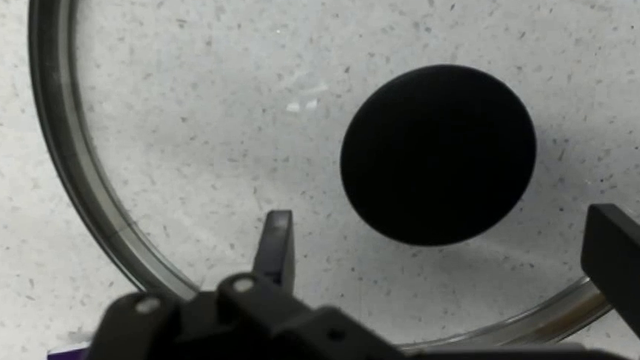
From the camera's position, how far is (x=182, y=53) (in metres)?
0.214

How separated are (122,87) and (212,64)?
0.037 metres

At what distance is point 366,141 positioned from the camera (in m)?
0.159

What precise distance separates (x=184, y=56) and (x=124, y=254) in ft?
0.292

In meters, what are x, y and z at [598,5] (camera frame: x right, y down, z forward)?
(0.108, -0.068, 0.207)

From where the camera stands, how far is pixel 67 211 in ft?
0.796

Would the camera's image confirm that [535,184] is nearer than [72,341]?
Yes

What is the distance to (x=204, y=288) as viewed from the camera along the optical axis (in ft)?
0.853

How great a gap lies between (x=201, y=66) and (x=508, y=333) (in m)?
0.190

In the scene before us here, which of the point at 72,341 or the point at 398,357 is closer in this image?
the point at 398,357

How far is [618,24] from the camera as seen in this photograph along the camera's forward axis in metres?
0.210

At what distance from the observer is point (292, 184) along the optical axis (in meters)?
0.238

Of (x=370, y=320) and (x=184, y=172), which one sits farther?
(x=370, y=320)

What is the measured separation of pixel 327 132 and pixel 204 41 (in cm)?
6.1

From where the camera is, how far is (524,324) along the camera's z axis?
0.862 feet

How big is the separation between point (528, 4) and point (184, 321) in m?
0.173

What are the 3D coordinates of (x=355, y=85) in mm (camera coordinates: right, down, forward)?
(15, -38, 220)

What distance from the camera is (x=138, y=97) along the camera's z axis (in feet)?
0.725

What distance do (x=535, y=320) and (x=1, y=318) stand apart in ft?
0.844

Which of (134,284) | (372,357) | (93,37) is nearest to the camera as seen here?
(372,357)

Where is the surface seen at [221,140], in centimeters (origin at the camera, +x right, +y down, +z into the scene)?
(-4.1, -1.7, 22.9)

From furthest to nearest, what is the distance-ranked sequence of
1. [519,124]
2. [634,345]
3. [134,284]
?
[634,345]
[134,284]
[519,124]

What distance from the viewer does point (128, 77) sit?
8.57 inches
